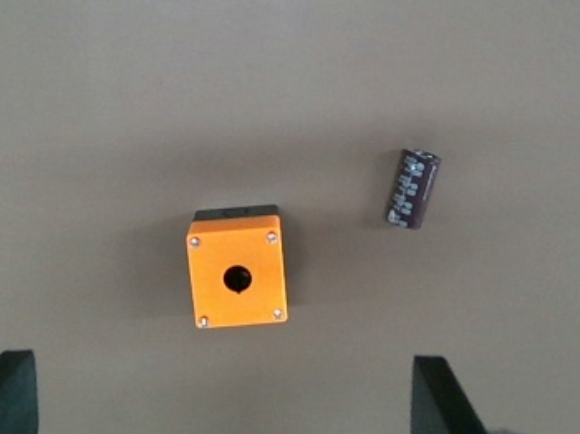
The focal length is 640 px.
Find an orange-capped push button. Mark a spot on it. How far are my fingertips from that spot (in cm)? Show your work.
Where the fingertips would meet: pixel (230, 371), depth ≈ 16.4 cm
Orange-capped push button: pixel (232, 242), depth ≈ 48.9 cm
Ahead = object depth - fingertip depth = 48.9 - 16.4 = 32.5 cm
Right of the fingertips ≈ -1.9 cm
Down from the fingertips ≈ 2.0 cm
Total distance = √(ahead² + right² + down²) = √(32.5² + (-1.9)² + 2.0²) = 32.6 cm
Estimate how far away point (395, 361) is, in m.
0.576
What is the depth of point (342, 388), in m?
0.580
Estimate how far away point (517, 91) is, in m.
0.531
